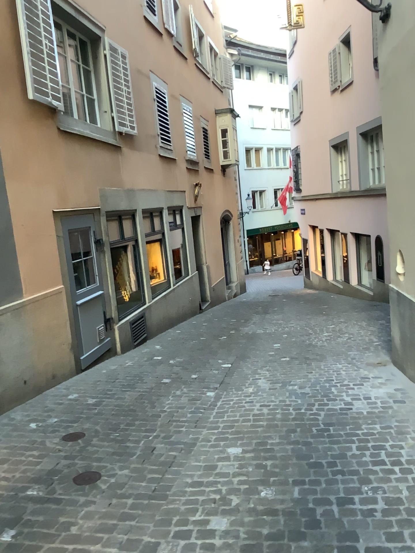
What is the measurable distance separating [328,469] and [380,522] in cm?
58

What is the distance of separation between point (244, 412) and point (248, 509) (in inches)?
60.0

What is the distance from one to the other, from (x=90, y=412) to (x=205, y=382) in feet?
4.29

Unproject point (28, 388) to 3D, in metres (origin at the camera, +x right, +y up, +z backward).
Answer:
(-1.79, -1.19, -4.60)

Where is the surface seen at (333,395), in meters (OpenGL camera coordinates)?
(1.14, -1.13, -4.14)

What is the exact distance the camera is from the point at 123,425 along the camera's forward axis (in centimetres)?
385

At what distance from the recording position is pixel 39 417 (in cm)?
412

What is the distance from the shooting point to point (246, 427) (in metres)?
3.60

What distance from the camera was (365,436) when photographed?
3201 mm

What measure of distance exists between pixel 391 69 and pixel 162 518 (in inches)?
158

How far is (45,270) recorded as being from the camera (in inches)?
194

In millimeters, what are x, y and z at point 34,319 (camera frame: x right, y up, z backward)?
(-1782, -511, -4754)

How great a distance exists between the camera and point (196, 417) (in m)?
3.95

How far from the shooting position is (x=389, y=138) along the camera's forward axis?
4.44 meters

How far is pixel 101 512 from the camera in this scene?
2.55 meters

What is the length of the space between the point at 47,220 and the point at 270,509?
3710 millimetres

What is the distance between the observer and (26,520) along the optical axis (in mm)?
2512
